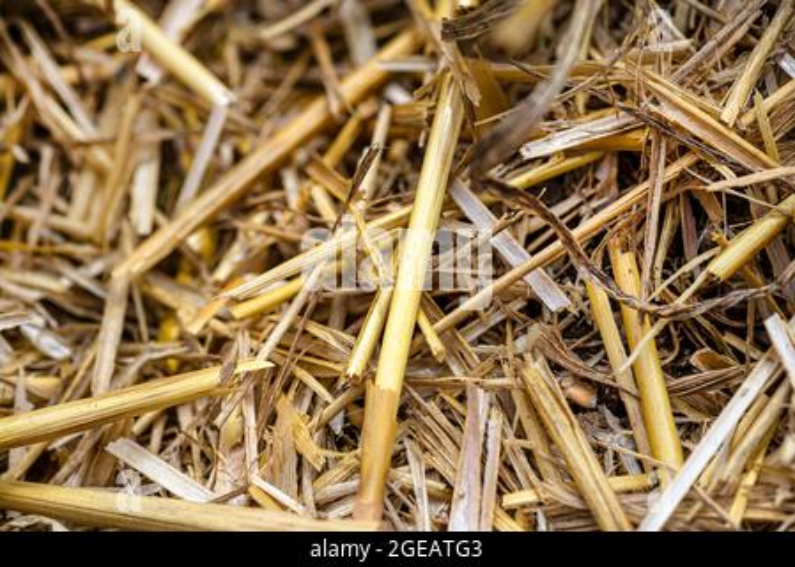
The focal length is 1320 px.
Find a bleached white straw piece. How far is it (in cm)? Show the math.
Pixel: (509, 247)
Opposite edges: (452, 183), (563, 307)
Span in the image = sqrt((563 - 452)^2 + (307 - 183)^2) = 166 px
Physical span: about 2.2 cm
Depth = focal length * physical span / span in the image = 1320 * 2.2 / 166 = 17.5 cm
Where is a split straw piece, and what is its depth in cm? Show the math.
Pixel: (408, 302)
Opposite edges: (362, 518), (450, 78)
Span in the image = sqrt((450 - 362)^2 + (518 - 78)^2) = 449 px
Physical span: about 5.7 cm
Depth = focal length * physical span / span in the image = 1320 * 5.7 / 449 = 16.8 cm
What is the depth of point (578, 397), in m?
0.167
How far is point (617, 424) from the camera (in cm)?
16.6
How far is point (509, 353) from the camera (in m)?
0.168
